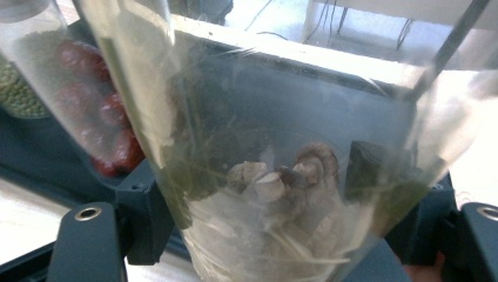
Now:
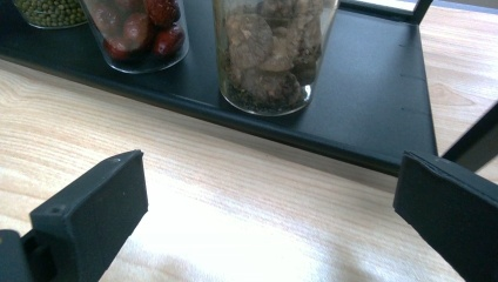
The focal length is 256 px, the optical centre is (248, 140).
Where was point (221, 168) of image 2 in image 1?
out of view
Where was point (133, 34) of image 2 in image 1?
[123, 154]
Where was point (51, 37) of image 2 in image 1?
[30, 131]
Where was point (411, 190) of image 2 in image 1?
on the gripper
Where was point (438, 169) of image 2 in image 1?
on the gripper
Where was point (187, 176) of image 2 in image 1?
out of view
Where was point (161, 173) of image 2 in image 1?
out of view
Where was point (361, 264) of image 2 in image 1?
out of view
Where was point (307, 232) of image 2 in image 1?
out of view
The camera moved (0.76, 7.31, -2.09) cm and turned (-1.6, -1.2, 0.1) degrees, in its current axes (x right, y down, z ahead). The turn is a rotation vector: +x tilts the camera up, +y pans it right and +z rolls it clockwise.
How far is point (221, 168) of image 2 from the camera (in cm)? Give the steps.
Match in image 1: out of view, so can't triangulate
Estimated depth: about 14.0 cm
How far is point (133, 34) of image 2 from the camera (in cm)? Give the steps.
Match in image 1: (123, 154)
Lens distortion: small
Without the rotation = (123, 154) rotated by (1.6, 1.2, -0.1) degrees = (130, 147)
Disparity in y = 147 - 34 = 113 px
Pixels from centre = 147 - 140 = 7 px
Depth = (focal length * move down - pixels from centre * move ahead) / disparity = (256 * 7.31 - 7 * (-2.09)) / 113 = (1871.36 - (-14.63)) / 113 = 1885.99 / 113 = 16.7 cm
